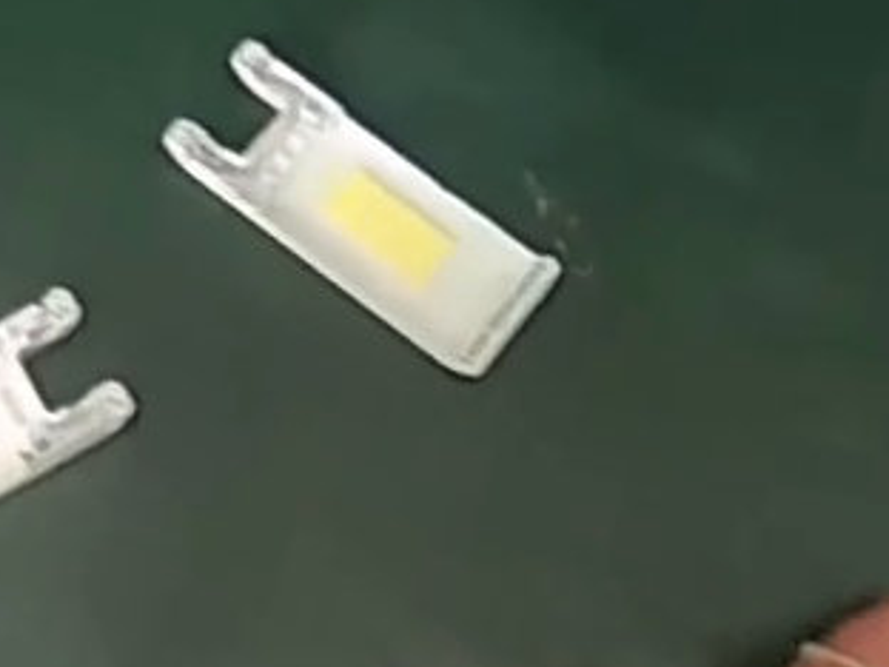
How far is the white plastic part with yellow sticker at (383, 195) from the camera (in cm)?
44.9
